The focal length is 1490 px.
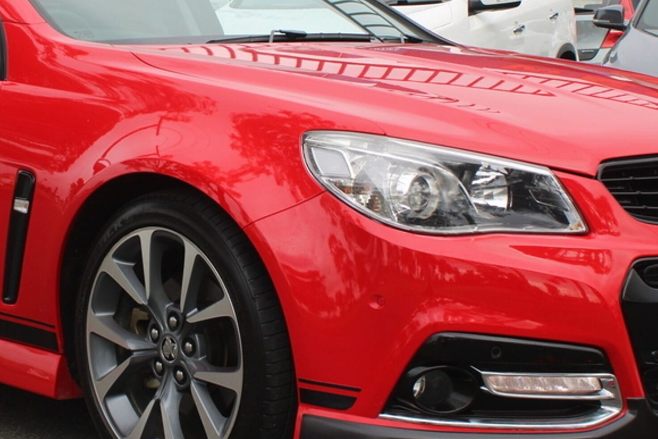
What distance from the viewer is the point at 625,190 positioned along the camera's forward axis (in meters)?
3.40

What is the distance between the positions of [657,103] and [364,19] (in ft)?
4.71

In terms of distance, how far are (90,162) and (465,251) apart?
1036mm

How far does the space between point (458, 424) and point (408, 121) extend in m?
0.68

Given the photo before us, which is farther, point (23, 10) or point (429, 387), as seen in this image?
point (23, 10)

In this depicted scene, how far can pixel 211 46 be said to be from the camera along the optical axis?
162 inches

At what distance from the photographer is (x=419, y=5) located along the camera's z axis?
32.2 ft

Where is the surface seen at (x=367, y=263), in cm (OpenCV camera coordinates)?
(8, 9, 322)

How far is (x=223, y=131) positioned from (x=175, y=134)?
0.45 feet

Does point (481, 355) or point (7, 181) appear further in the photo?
point (7, 181)

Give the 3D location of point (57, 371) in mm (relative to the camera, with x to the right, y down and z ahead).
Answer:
(-709, 397, 3879)

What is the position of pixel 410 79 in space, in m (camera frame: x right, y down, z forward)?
(0.21, -0.35, 3.76)

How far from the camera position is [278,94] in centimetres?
352

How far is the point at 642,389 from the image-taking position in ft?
11.0

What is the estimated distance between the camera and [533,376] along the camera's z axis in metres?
3.29

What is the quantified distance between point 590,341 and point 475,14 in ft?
22.2

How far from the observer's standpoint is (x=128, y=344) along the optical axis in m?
3.70

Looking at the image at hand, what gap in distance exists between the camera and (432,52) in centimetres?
451

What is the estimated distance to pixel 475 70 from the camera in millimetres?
4003

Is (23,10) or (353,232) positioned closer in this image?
(353,232)

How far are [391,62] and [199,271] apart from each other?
0.92m
